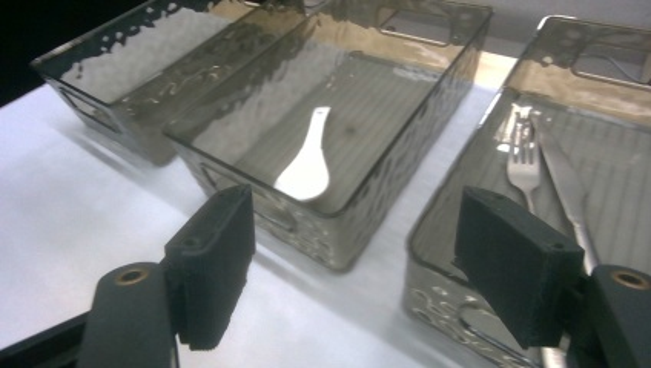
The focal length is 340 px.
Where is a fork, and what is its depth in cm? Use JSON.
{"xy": [522, 166], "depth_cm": 27.1}
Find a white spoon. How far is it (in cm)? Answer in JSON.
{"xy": [304, 180], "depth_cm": 26.9}
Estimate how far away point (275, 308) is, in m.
0.224
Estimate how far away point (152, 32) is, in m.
0.411
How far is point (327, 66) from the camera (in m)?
0.378
